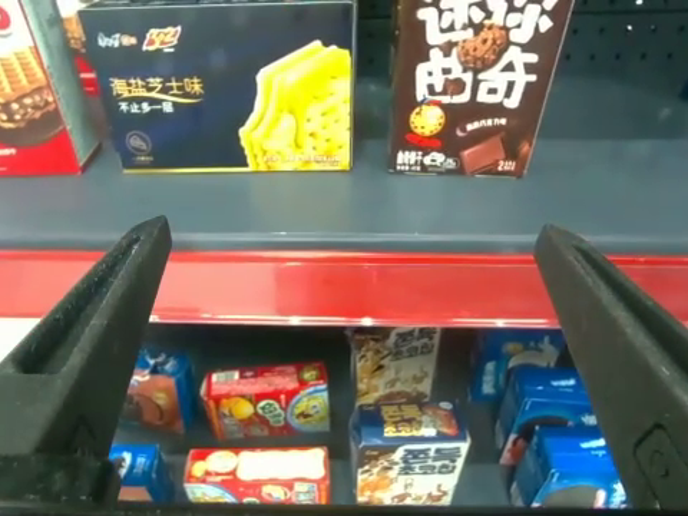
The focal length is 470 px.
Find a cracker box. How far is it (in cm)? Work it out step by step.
Position in the image: (232, 86)
Edge pixels: (101, 86), (354, 86)
Size in pixels = 354 − 101 = 253 px
True size ≈ 16.1 cm
Distance from the camera = focal length × true size ÷ size in pixels = 470 × 16.1 ÷ 253 = 29.9 cm
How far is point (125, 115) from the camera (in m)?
0.309
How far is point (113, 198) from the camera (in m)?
0.312
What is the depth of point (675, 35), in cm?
46.2
